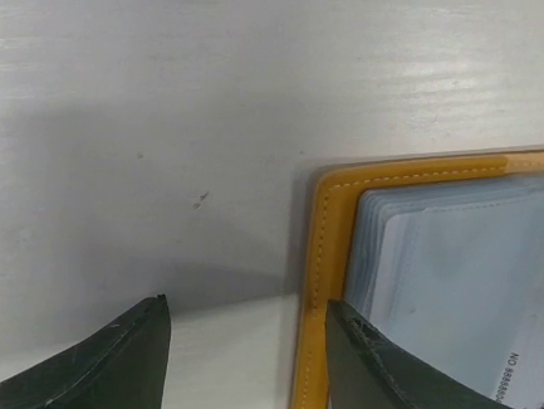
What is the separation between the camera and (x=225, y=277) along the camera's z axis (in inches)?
5.92

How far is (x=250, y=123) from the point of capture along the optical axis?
0.132 metres

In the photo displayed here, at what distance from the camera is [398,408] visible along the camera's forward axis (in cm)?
7.3

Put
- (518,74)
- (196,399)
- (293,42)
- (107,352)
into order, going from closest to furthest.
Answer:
(107,352), (293,42), (518,74), (196,399)

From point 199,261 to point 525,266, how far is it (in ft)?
0.323

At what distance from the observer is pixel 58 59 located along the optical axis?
0.113m

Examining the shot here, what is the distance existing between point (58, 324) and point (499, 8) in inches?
5.40

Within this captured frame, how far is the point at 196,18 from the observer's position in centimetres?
11.7

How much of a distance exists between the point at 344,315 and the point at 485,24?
0.079 meters

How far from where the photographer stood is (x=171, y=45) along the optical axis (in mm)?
118

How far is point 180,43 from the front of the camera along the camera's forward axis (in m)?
0.119

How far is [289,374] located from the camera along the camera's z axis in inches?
6.93

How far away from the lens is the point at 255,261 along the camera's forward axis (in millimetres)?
151

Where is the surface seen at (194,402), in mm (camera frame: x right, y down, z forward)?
(-25, 63, 169)

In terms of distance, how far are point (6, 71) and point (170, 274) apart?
0.063 m

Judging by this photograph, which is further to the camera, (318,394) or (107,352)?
(318,394)

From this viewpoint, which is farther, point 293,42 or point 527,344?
point 527,344

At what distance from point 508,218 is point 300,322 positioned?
6.7cm

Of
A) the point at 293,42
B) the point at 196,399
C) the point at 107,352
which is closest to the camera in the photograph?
the point at 107,352

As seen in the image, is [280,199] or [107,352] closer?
[107,352]

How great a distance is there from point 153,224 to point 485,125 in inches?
3.67

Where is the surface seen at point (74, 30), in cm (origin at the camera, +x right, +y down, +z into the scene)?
(-4.0, -3.5, 11.1)

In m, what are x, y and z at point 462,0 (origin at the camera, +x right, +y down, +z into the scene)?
(0.045, -0.048, 0.133)
